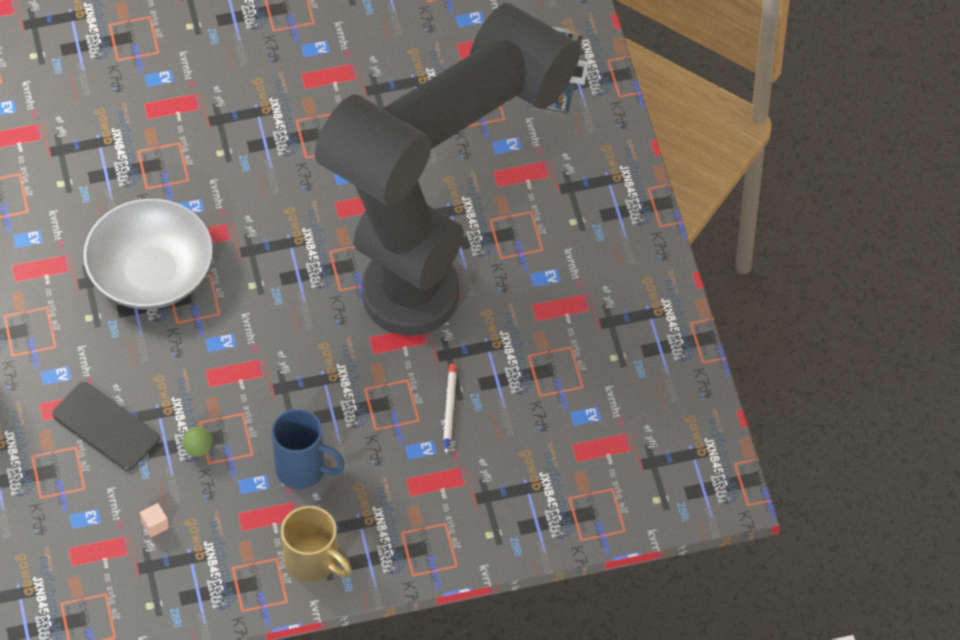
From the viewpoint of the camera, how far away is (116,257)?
5.408 m

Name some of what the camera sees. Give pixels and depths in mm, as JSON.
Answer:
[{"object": "ball", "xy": [197, 441], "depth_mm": 5202}, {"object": "bowl", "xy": [148, 253], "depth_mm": 5414}]

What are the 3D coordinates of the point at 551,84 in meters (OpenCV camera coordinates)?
(0.100, -0.330, 5.131)

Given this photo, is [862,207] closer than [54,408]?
No

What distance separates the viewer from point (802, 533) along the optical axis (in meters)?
6.208

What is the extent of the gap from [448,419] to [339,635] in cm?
95.3

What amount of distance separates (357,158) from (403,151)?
6.5 cm

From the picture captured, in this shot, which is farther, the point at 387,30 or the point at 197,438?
the point at 387,30

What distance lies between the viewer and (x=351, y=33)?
563.3 centimetres

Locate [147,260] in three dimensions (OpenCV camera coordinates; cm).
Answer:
(-49.0, -8.8, 540.8)

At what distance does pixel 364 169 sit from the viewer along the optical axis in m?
4.908

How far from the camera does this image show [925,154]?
6.621 metres

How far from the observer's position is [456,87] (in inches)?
197.59

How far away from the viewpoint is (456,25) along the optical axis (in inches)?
222.05

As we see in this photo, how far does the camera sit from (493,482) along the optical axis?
5.212 meters

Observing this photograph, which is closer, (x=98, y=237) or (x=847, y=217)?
(x=98, y=237)

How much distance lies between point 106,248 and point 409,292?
0.467 m

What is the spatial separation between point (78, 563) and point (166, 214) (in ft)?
1.898
